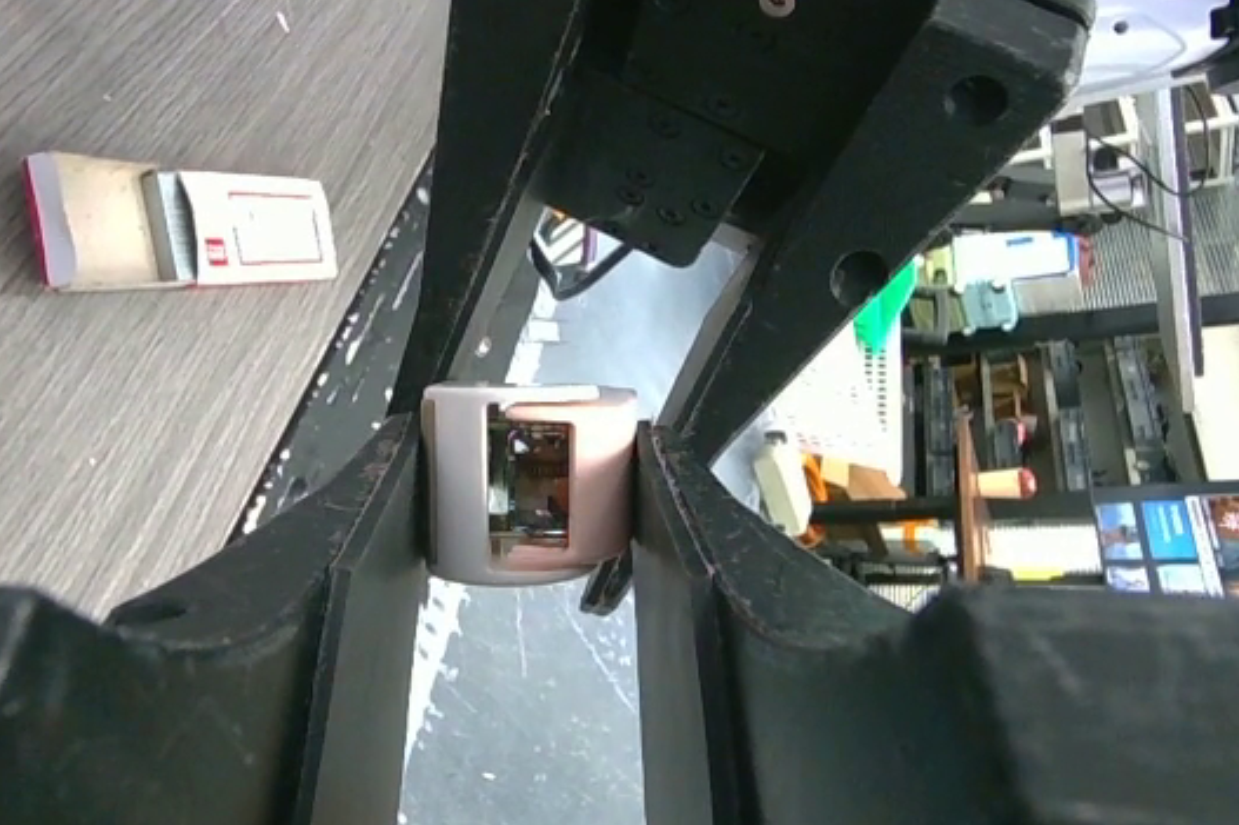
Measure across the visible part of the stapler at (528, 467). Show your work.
Physical size ≈ 2.7 cm
Edge pixels: (527, 584), (530, 387)
Apparent size = √((530 - 527)² + (584 - 387)²) = 197 px
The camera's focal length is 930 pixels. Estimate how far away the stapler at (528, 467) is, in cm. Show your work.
Depth = focal length × physical size / apparent size = 930 × 2.7 / 197 = 12.7 cm
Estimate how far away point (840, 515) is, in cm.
371.2
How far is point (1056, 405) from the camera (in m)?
3.97
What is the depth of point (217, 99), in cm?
33.6
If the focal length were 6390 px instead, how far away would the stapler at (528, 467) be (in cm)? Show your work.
Depth = focal length × physical size / apparent size = 6390 × 2.7 / 197 = 87.6 cm
